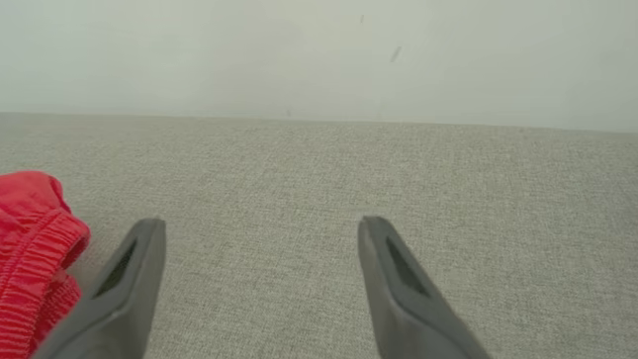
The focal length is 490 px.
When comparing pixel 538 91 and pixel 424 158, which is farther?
pixel 538 91

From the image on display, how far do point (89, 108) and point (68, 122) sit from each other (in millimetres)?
215

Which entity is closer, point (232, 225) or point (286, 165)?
point (232, 225)

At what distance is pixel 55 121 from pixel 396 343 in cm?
41.8

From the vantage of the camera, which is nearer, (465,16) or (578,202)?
(578,202)

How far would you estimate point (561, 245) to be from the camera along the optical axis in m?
0.233

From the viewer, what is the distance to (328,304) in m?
0.211

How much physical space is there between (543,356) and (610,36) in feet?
1.133

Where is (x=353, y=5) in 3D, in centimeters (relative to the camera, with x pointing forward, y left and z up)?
(46.0, -3.2, 16.4)

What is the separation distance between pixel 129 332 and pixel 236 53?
0.469m

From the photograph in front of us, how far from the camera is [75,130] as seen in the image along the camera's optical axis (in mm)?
391

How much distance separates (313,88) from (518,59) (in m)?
0.199

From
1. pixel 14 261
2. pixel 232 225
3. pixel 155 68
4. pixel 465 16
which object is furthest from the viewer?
pixel 155 68

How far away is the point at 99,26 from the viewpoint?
0.535 m

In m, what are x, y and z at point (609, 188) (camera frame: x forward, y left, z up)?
(0.269, -0.154, -0.005)

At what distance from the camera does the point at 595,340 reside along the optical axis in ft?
0.623

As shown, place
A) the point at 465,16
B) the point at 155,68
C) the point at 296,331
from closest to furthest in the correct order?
the point at 296,331
the point at 465,16
the point at 155,68

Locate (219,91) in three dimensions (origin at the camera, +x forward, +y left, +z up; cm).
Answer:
(54.8, 11.5, 10.1)

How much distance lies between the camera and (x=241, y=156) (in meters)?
0.326

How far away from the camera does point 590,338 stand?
19.1 centimetres

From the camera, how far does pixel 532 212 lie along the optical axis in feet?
0.838

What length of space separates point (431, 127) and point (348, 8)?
17.0cm

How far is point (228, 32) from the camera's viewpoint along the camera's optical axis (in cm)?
50.3
